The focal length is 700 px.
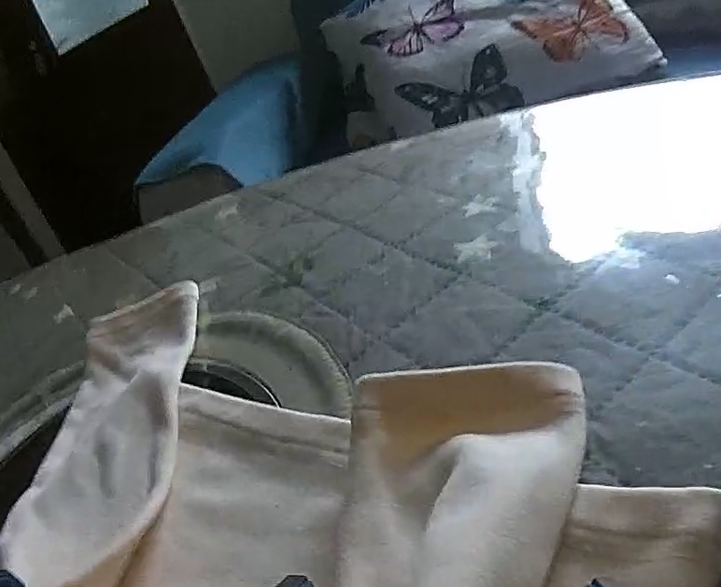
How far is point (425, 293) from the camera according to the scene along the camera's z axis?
328mm

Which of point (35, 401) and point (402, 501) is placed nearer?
point (402, 501)

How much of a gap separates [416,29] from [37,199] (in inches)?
64.45

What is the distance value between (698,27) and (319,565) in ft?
5.543

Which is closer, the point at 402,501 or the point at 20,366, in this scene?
the point at 402,501

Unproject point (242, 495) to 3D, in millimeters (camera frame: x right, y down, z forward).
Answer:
(-47, 76, 258)

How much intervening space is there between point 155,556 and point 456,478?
130mm

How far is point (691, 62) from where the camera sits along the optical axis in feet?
4.493

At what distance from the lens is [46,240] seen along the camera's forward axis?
97.68 inches

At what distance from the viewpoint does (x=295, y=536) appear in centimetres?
22.6

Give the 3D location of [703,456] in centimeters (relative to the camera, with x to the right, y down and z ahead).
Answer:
(10.5, 4.8, 19.1)

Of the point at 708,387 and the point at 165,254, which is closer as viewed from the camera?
the point at 708,387

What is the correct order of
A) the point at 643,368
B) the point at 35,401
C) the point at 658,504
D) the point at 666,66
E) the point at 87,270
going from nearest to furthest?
the point at 658,504, the point at 643,368, the point at 35,401, the point at 87,270, the point at 666,66

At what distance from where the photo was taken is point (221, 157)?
1.301 m

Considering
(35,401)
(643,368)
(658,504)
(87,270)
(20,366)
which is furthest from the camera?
(87,270)

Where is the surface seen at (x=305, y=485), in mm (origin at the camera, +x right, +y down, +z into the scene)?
(-20, 69, 245)

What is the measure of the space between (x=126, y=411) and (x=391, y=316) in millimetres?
141

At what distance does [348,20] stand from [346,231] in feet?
4.131

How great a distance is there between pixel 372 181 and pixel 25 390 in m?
0.272

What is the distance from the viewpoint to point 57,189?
244.8 cm

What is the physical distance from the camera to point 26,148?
235.3cm

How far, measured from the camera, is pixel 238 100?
5.015 feet

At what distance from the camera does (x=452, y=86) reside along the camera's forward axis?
4.471 ft
